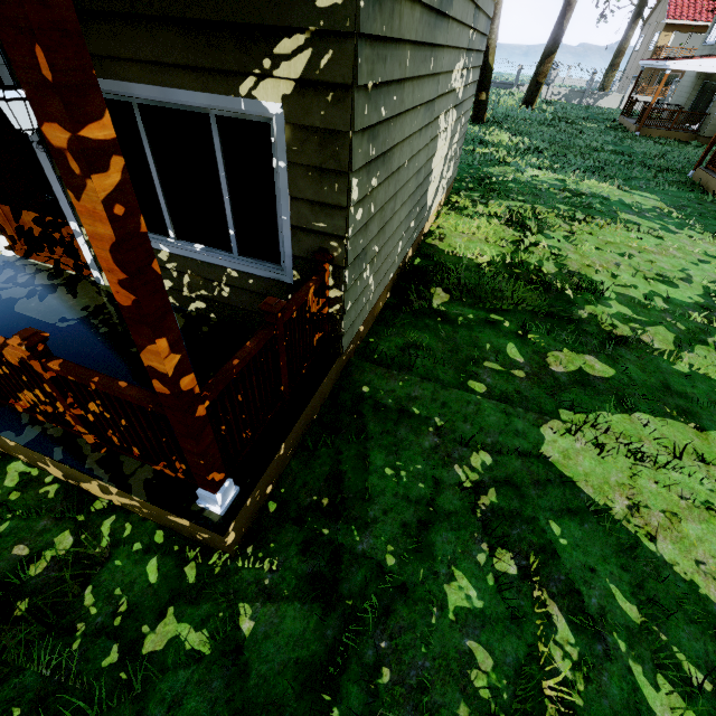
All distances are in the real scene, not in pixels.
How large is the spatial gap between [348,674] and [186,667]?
0.97m

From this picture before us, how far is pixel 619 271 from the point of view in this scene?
662 cm

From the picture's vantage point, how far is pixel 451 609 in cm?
244

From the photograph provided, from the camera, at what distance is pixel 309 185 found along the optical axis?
9.04 feet

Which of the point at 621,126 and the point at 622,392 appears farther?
the point at 621,126

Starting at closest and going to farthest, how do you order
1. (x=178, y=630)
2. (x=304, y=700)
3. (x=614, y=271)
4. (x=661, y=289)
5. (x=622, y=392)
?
(x=304, y=700) < (x=178, y=630) < (x=622, y=392) < (x=661, y=289) < (x=614, y=271)

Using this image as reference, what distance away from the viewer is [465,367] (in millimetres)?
4312

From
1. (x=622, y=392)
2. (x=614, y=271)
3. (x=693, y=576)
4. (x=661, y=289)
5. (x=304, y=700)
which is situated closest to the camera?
(x=304, y=700)

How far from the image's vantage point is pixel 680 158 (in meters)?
15.1

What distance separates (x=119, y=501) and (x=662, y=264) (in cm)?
932

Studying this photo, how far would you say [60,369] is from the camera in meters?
2.06

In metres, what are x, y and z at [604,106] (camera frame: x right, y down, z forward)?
(22.57, -22.98, 32.75)

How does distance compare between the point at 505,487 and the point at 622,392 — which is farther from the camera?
the point at 622,392

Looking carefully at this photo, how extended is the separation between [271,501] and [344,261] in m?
2.08

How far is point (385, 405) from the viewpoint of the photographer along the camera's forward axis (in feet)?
12.2

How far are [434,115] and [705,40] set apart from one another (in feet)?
99.4

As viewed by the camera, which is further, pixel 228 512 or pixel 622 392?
pixel 622 392

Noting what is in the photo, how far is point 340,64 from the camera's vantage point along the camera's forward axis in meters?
2.21

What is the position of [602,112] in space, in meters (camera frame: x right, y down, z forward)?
(18.80, -18.88, 27.53)

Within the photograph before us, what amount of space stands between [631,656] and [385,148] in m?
4.16

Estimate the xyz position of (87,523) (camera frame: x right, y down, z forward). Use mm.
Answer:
(-2040, 1246, 2703)

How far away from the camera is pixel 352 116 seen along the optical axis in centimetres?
239

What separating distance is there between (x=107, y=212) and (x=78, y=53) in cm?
40
